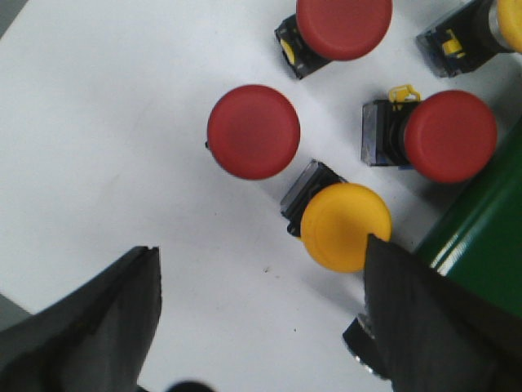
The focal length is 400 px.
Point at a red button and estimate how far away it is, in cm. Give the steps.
Position in the image: (253, 131)
Endpoints: (253, 85), (253, 179)
Span in pixels = 179 - 85 = 94 px
Actual span: about 3.8 cm
Depth = focal length * actual span / span in pixels = 400 * 3.8 / 94 = 16.2 cm
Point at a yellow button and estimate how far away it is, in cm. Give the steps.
Position in the image: (345, 212)
Endpoints: (314, 259), (374, 192)
Span in pixels = sqrt((374 - 314)^2 + (259 - 192)^2) = 90 px
Actual span: about 3.8 cm
Depth = focal length * actual span / span in pixels = 400 * 3.8 / 90 = 16.9 cm
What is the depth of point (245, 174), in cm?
16.5
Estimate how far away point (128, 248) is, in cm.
24.1
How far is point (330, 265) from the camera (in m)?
0.17
